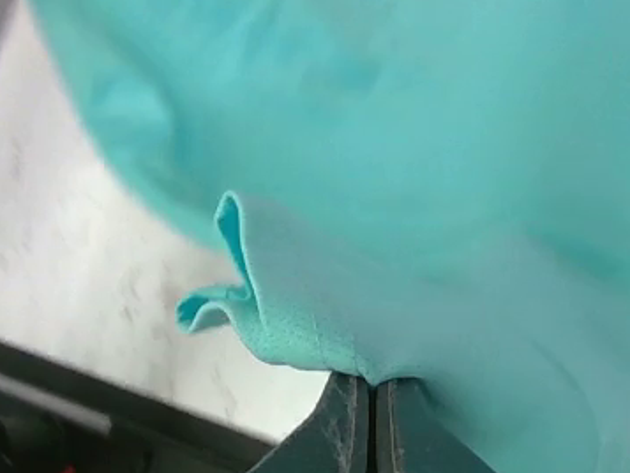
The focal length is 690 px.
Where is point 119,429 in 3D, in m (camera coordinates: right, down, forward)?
(-0.155, 0.154, 0.555)

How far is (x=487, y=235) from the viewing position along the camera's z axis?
16.30 inches

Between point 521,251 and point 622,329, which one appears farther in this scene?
point 521,251

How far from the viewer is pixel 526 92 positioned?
43.0 cm

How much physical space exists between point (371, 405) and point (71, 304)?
1.797 feet

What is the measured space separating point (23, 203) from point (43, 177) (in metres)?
0.031

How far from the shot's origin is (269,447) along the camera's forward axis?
49.5cm

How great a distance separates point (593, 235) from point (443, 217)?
9.3 centimetres

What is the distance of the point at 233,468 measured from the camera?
0.501 metres

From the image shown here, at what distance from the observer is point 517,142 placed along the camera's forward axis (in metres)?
0.426

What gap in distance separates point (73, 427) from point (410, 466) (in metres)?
0.539

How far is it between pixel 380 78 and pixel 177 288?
25.1 cm

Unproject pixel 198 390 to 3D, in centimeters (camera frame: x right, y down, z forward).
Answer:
(-8.9, 11.9, 53.4)

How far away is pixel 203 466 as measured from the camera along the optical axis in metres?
0.510

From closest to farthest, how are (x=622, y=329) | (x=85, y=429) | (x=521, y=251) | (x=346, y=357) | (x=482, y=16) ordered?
(x=346, y=357) < (x=622, y=329) < (x=521, y=251) < (x=482, y=16) < (x=85, y=429)

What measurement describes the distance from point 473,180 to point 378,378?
0.315 meters

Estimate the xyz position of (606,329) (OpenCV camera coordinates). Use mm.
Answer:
(163, 52, 371)

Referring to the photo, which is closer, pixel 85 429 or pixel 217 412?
pixel 217 412

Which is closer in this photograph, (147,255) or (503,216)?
(503,216)

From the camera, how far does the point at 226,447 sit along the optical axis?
0.510 meters

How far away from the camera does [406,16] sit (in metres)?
0.431

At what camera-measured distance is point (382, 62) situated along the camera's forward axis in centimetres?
42.6

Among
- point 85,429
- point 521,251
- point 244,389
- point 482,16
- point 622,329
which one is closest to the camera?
point 622,329
